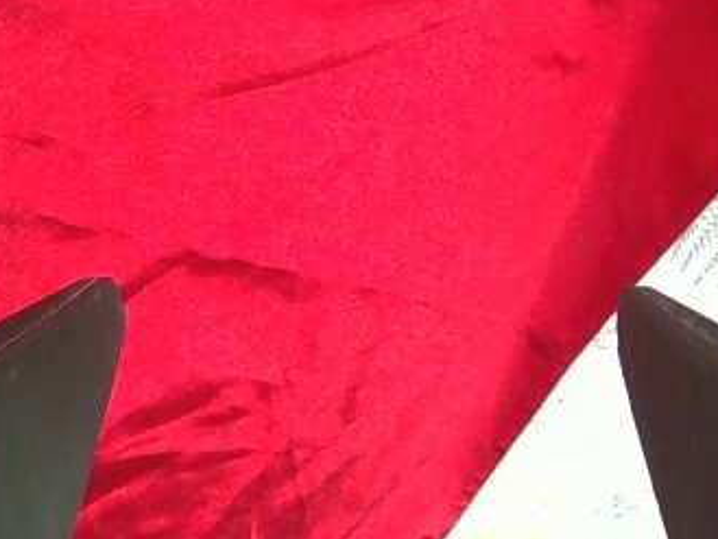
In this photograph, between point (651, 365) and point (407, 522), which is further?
point (407, 522)

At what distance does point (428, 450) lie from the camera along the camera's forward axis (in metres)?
0.38

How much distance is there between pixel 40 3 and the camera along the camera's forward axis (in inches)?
8.31

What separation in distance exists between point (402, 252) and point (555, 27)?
98mm

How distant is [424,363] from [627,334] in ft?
0.68

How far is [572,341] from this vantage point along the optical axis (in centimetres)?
39.5

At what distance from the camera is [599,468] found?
0.47 meters

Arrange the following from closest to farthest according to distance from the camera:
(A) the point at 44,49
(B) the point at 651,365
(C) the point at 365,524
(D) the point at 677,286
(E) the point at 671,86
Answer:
(B) the point at 651,365 < (A) the point at 44,49 < (E) the point at 671,86 < (C) the point at 365,524 < (D) the point at 677,286

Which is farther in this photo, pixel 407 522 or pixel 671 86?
pixel 407 522

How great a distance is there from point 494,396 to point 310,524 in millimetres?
96

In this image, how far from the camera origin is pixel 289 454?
33.7 centimetres

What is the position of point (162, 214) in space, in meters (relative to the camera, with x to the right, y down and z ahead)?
(-0.059, -0.017, 0.258)

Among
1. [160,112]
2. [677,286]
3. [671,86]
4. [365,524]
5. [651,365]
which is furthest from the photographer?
[677,286]

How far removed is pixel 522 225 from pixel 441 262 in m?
0.04

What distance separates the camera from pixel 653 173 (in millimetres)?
352

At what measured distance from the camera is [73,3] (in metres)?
0.21

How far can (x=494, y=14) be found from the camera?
11.19 inches

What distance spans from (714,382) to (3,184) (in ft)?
0.62

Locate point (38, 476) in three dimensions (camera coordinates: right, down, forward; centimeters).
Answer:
(-4.3, 2.8, 11.8)

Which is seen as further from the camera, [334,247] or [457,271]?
[457,271]

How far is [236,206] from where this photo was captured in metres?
0.27

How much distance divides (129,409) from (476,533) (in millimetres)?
217

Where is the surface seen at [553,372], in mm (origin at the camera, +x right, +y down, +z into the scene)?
(90, 47, 399)
